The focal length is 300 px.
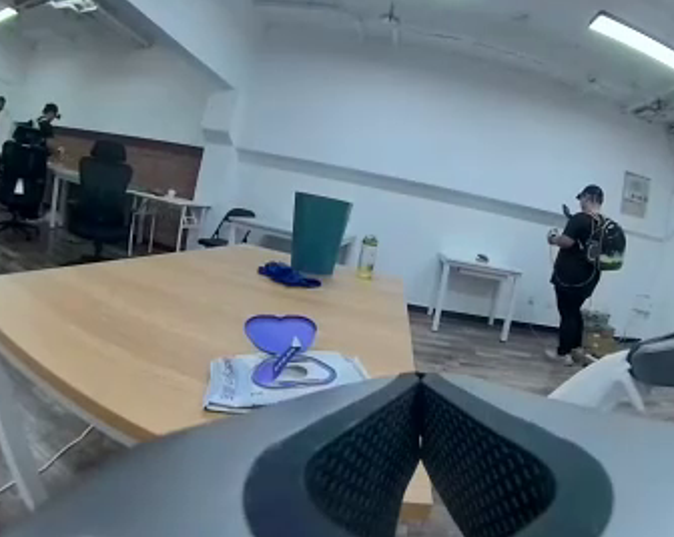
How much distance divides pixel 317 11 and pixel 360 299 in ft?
11.113

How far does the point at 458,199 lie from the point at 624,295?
2583mm

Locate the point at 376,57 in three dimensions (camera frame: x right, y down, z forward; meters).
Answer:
(0.345, -2.421, 2.954)

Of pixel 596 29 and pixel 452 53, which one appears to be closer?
pixel 596 29

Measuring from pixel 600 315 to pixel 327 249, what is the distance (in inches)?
136.17

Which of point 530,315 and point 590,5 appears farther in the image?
point 530,315

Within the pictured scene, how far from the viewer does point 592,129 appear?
2.546m

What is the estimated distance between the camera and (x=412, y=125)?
9.847 ft

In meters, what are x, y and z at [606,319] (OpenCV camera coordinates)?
(3.038, 0.719, 2.618)

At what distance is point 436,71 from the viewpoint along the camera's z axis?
111.98 inches

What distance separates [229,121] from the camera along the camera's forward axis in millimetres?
3236

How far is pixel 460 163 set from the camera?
116.68 inches

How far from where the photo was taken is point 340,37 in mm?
2995

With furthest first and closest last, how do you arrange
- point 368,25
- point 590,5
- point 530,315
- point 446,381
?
point 530,315 > point 368,25 > point 590,5 > point 446,381

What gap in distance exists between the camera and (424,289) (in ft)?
10.816

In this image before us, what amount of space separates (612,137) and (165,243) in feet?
19.068

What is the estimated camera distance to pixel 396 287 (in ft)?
3.776
